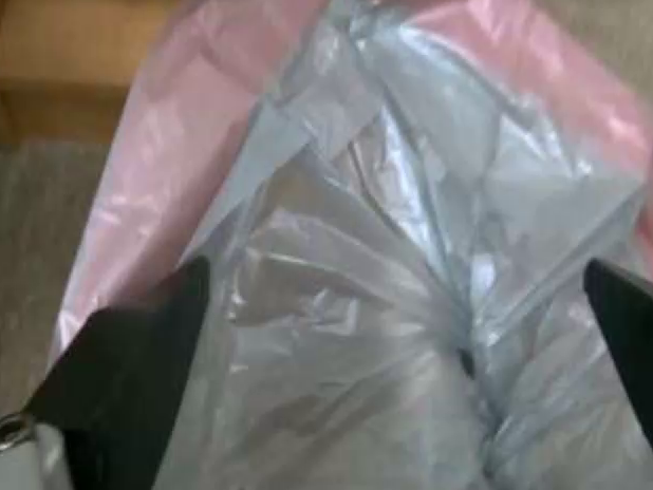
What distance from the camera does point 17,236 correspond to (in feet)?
1.42

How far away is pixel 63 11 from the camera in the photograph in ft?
1.49

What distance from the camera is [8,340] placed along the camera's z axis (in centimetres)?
40.1

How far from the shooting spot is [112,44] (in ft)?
1.48

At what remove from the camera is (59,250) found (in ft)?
1.42

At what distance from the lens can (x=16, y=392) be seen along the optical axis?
0.39 m

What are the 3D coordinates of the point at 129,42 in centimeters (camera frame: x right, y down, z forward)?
(-16.8, -12.9, 45.5)

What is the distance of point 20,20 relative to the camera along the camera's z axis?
1.447 ft

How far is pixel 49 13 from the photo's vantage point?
1.477 feet

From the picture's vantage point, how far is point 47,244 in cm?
43.4
